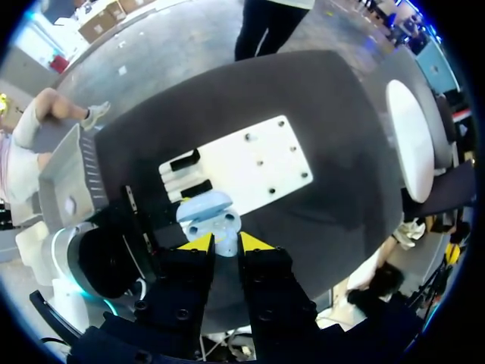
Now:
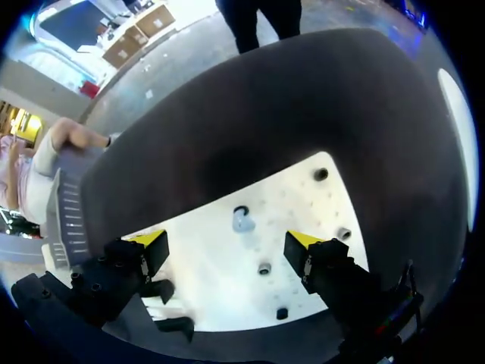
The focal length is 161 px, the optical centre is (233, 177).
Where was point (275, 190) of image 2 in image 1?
[262, 129]
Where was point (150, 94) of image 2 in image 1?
[123, 70]
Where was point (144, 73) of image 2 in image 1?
[118, 50]
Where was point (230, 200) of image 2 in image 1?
[242, 133]
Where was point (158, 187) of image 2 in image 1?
[196, 128]
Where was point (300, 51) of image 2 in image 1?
[277, 66]
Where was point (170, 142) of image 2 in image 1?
[204, 105]
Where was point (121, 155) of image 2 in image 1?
[156, 110]
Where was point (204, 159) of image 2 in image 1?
[227, 114]
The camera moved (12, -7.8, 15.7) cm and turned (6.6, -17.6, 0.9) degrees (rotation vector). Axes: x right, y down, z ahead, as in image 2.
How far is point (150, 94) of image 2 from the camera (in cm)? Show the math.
Match in image 1: (123, 70)
Lens distortion: too large to triangulate
Depth ≈ 136.9 cm
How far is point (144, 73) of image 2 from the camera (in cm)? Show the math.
Match in image 1: (118, 50)
Lens distortion: too large to triangulate
Depth ≈ 154.0 cm
